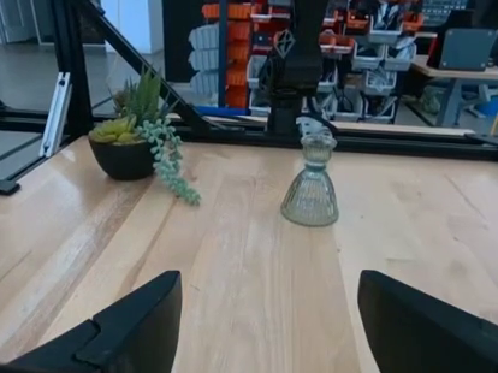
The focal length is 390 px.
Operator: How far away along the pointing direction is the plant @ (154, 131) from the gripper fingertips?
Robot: roughly 17.0in
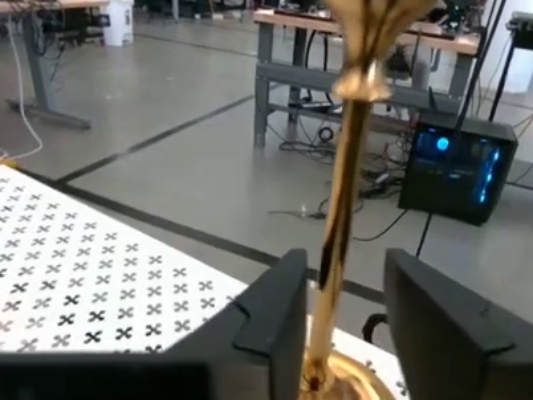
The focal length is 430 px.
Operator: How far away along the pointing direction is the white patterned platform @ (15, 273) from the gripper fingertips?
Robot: roughly 2.9in
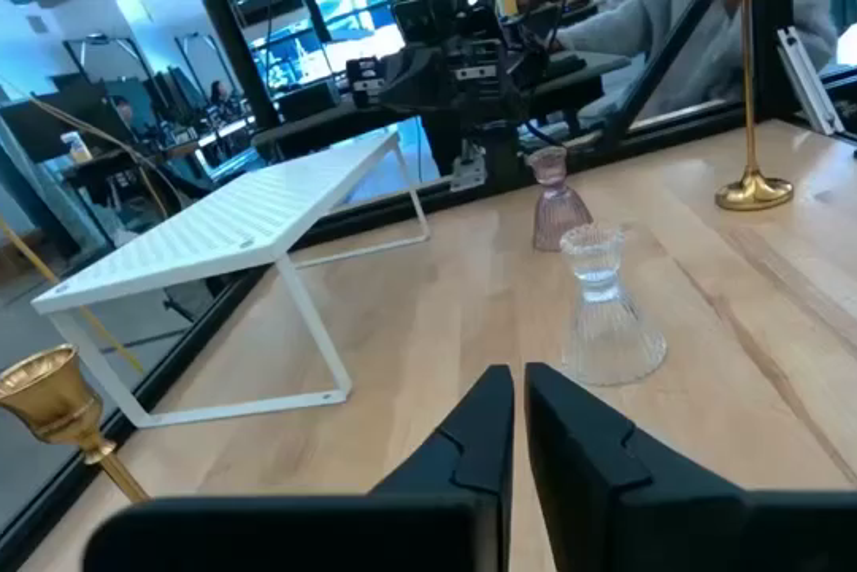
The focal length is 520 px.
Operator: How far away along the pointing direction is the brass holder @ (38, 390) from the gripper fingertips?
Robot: roughly 2.5in
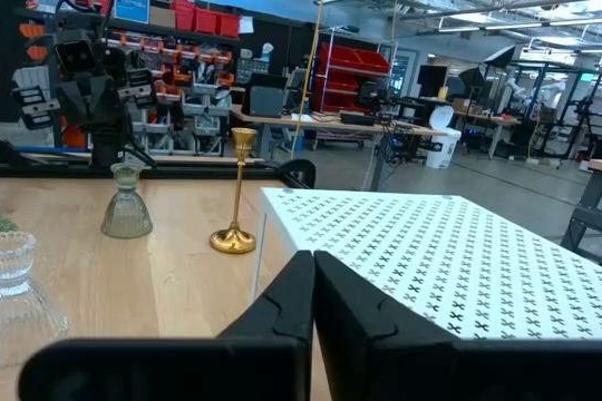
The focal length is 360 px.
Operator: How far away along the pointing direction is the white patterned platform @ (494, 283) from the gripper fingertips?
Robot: roughly 3.5in
